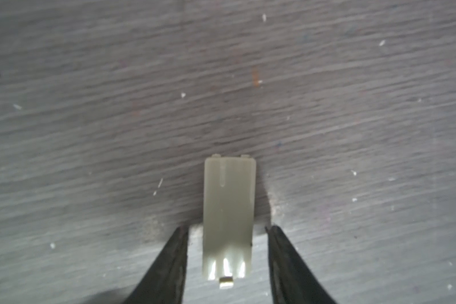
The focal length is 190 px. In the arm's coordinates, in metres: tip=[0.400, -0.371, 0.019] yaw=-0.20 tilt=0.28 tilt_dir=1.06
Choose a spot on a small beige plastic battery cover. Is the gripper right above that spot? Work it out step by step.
Small beige plastic battery cover: pixel (228, 220)
Where the gripper would land: (224, 239)
Offset right in the picture: about 0.001 m
Offset up in the picture: about 0.014 m
Picture right, in the arm's axes = (cos(yaw), sin(yaw)) = (cos(-0.20), sin(-0.20)) = (0.980, -0.199)
Picture up, in the arm's axes = (-sin(yaw), cos(yaw)) = (0.199, 0.980)
Move = offset right * picture right + offset up * picture up = 0.001 * (0.980, -0.199) + 0.014 * (0.199, 0.980) = (0.004, 0.014) m
Target = tip + move = (0.400, -0.371) + (0.004, 0.014) = (0.404, -0.357) m
Length of the move = sqrt(0.004^2 + 0.014^2) = 0.015 m
Lined up (within 0.02 m)? 0.015 < 0.02, so yes
